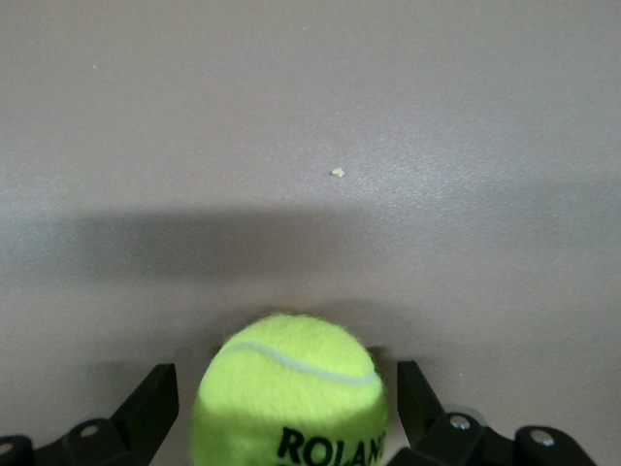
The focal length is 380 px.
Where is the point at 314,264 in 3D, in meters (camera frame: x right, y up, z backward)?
(0.001, -0.013, -0.158)

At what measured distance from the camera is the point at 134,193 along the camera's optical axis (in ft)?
0.510

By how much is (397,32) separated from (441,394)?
15.4 centimetres

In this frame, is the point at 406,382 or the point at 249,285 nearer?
the point at 406,382

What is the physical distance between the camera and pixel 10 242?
0.511 ft

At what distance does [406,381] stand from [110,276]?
126 mm

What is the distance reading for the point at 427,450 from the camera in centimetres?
9.1

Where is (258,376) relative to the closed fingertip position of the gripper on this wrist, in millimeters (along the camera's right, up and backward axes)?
(-5, 18, 53)

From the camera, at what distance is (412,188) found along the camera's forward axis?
0.515 feet

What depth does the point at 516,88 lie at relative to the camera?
0.509ft

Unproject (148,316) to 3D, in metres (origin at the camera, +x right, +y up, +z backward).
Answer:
(-0.069, -0.034, -0.158)

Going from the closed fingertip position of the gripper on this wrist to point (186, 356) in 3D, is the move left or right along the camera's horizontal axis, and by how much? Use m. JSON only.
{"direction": "left", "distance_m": 0.043}

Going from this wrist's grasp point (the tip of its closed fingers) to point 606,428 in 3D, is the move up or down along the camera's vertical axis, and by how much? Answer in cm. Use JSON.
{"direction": "down", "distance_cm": 2.5}

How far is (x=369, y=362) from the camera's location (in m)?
0.129

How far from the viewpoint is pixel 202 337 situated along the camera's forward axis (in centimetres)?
15.9

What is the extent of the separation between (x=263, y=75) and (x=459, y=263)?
0.372 ft

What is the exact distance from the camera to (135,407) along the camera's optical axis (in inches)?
4.62

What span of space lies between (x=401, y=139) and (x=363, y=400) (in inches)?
4.00

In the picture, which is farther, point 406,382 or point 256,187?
point 256,187

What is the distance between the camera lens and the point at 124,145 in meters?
0.154

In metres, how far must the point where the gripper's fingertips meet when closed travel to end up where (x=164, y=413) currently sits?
0.052

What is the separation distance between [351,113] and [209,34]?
67mm

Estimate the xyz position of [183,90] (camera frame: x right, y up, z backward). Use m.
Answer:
(-0.053, 0.059, -0.153)

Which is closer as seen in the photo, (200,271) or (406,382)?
(406,382)

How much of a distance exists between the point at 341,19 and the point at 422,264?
0.107 metres
